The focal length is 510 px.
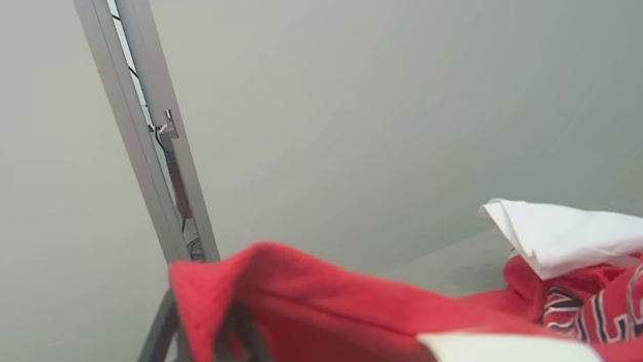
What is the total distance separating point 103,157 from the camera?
539 mm

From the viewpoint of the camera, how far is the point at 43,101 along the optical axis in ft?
1.63

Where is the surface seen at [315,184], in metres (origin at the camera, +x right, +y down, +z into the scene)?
(-0.010, 0.005, 0.675)

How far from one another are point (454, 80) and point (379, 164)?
13.6cm

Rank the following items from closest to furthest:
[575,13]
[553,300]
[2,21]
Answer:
[553,300] < [2,21] < [575,13]

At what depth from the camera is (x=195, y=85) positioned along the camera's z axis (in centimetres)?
57.4

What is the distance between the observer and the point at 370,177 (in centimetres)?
70.6

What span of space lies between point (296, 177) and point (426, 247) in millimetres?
240

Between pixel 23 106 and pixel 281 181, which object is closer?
pixel 23 106

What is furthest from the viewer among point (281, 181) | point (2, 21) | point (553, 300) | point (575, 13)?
point (575, 13)

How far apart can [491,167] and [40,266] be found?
0.62m

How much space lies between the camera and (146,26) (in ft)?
1.75

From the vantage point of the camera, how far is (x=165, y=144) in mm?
579

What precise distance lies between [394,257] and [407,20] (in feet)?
1.03

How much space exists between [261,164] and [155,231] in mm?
154

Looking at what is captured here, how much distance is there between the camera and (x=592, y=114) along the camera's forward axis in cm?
82.2

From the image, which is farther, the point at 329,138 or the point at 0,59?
the point at 329,138

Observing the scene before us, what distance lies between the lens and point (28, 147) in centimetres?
50.1

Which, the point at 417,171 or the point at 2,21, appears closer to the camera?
the point at 2,21

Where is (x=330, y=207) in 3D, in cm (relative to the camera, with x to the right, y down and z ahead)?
(1.0, 3.6, 69.6)

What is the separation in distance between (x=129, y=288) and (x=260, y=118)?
0.26 meters

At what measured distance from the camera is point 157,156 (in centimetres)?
57.3

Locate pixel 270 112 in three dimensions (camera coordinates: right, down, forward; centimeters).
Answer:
(-6.2, -8.0, 62.1)
